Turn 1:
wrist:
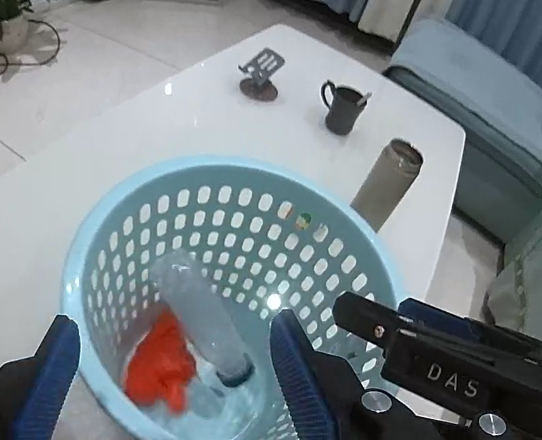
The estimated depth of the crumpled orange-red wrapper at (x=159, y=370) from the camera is 16.4 inches.
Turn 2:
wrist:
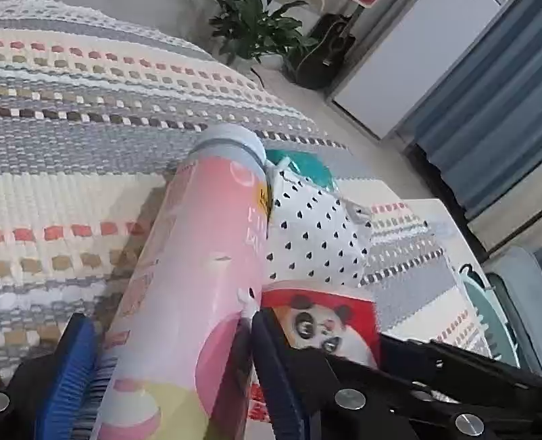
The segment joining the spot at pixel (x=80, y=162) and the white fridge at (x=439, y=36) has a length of 104.0 inches.
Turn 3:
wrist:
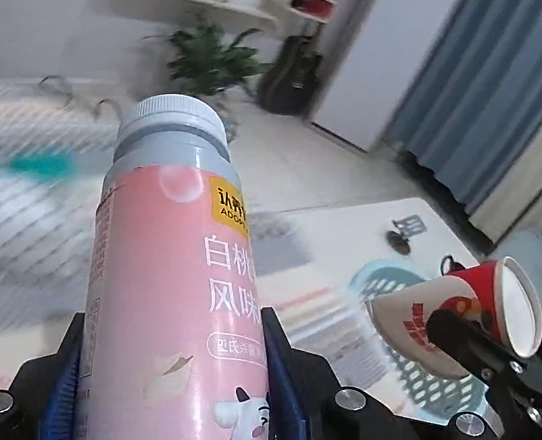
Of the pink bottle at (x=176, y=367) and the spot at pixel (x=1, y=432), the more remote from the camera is the pink bottle at (x=176, y=367).
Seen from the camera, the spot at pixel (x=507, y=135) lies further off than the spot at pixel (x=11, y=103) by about 78.1 inches.
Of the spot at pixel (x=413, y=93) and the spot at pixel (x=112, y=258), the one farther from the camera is the spot at pixel (x=413, y=93).
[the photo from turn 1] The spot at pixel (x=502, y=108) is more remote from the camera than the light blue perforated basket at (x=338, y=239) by 37.1 inches.
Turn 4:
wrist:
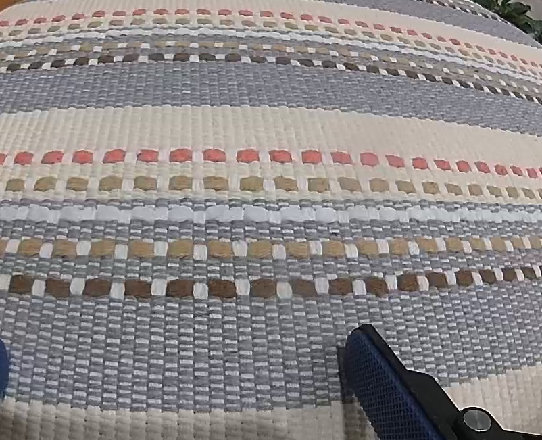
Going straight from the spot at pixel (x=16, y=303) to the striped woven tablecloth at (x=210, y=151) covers 3.5 inches.
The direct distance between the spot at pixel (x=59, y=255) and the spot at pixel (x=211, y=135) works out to 2.9 inches.
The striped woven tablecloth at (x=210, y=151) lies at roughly 6.1 inches from the camera.
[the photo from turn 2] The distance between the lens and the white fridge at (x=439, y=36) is 89.7 inches.
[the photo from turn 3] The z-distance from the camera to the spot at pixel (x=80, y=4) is 58.8 inches.
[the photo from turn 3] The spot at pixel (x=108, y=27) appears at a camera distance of 65.5 inches.
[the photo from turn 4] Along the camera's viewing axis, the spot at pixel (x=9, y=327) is 4.0 inches out.
